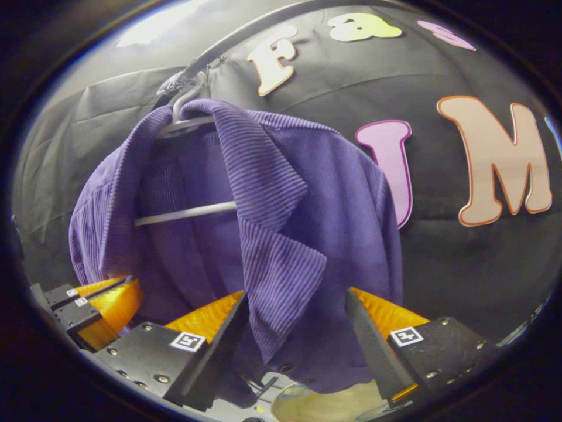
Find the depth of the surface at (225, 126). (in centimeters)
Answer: 11.7 cm.
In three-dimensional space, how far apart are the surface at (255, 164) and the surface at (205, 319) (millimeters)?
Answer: 118 mm.
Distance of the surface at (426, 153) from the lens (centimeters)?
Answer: 28.5 cm.
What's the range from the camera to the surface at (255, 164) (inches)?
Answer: 4.7 in.
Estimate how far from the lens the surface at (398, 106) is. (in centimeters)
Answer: 28.8 cm.
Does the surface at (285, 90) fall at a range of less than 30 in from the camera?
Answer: Yes.
